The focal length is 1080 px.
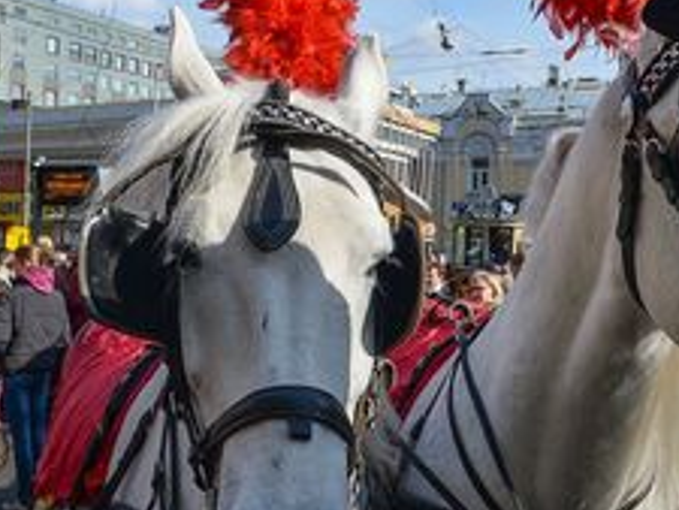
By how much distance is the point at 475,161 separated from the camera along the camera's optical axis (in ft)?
134

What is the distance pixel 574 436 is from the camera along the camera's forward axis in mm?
2394

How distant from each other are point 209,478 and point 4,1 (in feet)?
189

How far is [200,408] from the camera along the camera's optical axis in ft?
6.47

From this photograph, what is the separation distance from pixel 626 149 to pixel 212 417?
3.00ft

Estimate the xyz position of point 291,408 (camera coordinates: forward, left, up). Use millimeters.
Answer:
(1755, 81, -251)

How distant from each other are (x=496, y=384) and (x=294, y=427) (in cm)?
94

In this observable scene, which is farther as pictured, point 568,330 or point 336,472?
point 568,330

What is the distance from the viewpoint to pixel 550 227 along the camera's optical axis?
8.11 feet

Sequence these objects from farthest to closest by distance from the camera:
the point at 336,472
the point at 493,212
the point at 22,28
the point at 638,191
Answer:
the point at 22,28, the point at 493,212, the point at 638,191, the point at 336,472

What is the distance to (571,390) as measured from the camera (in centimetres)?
235

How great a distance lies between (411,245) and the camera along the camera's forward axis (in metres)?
2.16

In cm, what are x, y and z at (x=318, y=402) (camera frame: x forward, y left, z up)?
(178, 4, -24)

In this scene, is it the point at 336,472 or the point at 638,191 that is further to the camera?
the point at 638,191

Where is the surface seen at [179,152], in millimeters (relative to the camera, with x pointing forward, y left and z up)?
(2126, 319, 201)

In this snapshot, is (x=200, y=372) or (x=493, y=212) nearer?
(x=200, y=372)

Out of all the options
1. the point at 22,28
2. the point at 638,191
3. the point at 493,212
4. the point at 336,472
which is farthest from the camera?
the point at 22,28

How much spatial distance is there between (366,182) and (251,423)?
0.60 meters

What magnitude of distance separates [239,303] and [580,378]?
2.66 feet

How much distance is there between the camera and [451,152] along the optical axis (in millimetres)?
39334

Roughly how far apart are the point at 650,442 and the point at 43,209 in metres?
16.0

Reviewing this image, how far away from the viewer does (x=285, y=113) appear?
214 centimetres

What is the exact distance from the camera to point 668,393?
2461 mm
